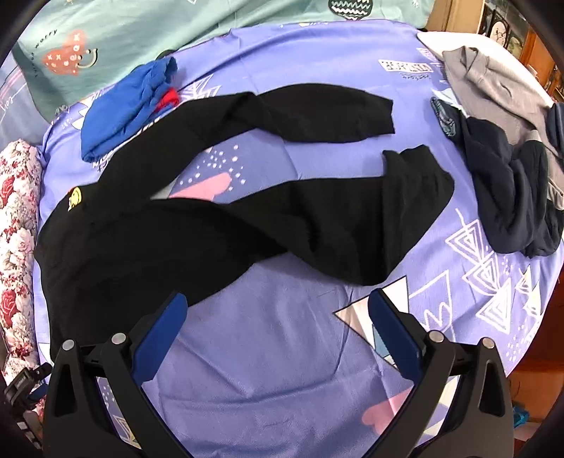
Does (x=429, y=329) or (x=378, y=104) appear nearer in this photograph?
(x=429, y=329)

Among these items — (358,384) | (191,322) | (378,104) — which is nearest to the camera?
(358,384)

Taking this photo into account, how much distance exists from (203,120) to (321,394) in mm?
366

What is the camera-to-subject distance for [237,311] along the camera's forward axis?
0.210 meters

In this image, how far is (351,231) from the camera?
0.218m

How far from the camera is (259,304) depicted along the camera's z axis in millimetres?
210

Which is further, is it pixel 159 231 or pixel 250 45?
pixel 250 45

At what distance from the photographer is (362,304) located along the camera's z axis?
19.8 cm

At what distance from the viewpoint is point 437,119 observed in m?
0.278

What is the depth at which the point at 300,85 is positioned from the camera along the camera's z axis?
0.955 ft

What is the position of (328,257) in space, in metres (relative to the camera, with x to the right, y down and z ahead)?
(0.049, 0.027, 0.211)

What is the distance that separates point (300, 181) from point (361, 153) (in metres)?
0.098

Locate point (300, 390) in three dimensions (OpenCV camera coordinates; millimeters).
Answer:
(21, 161, 173)

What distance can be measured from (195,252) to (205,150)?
0.146m

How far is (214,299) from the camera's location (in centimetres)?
21.5

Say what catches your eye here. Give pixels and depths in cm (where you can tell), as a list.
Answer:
- teal sheet [140, 31]
- grey garment [494, 84]
- dark navy garment [514, 197]
- black pants [219, 225]: 23.3 cm
- purple patterned sheet [282, 352]: 19.1 cm
- folded blue garment [123, 112]: 25.3 cm

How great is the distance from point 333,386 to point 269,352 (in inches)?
2.99

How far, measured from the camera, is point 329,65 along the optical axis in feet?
1.014
